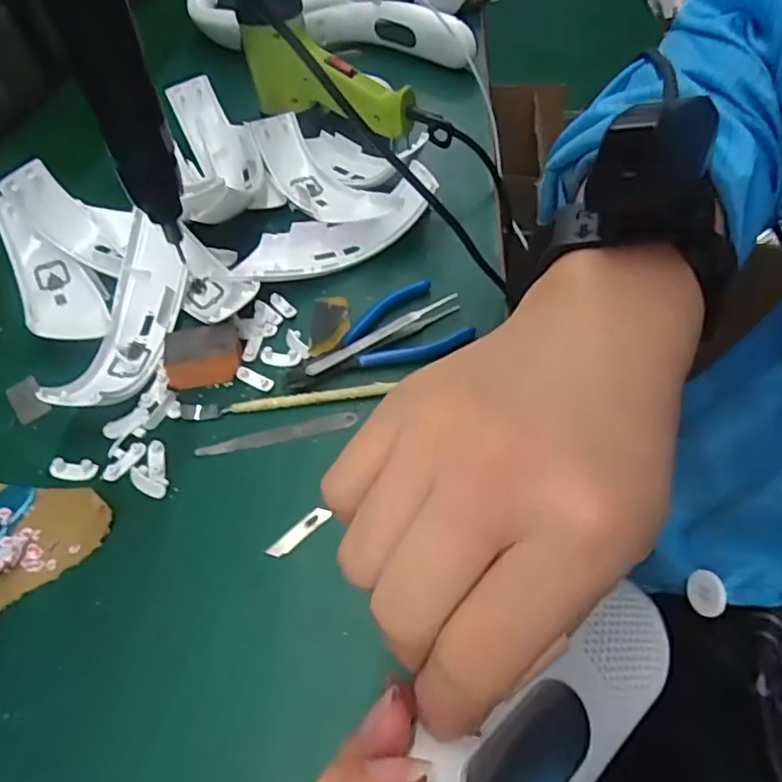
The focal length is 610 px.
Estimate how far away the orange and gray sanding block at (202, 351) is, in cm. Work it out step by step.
Edges: (163, 363), (241, 350)
Real span parallel to the image plane ~ 5.2 cm
Span in the image = sqrt((241 - 163)**2 + (363 - 350)**2) = 79 px
Distance = focal length * real span / span in the image = 610 * 5.2 / 79 = 40.2 cm
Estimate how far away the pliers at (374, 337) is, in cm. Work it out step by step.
Edges: (289, 382), (458, 300)
Real span parallel to the image plane ~ 12.6 cm
Span in the image = sqrt((458 - 289)**2 + (382 - 300)**2) = 188 px
Distance = focal length * real span / span in the image = 610 * 12.6 / 188 = 40.9 cm
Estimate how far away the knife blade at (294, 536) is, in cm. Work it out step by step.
Edges: (271, 557), (327, 509)
Real span parallel to the image plane ~ 3.9 cm
Span in the image = sqrt((327 - 271)**2 + (557 - 509)**2) = 74 px
Distance = focal length * real span / span in the image = 610 * 3.9 / 74 = 32.1 cm
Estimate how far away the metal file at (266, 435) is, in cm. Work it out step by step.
Edges: (196, 456), (358, 417)
Real span parallel to the image plane ~ 10.2 cm
Span in the image = sqrt((358 - 196)**2 + (456 - 417)**2) = 167 px
Distance = focal length * real span / span in the image = 610 * 10.2 / 167 = 37.3 cm
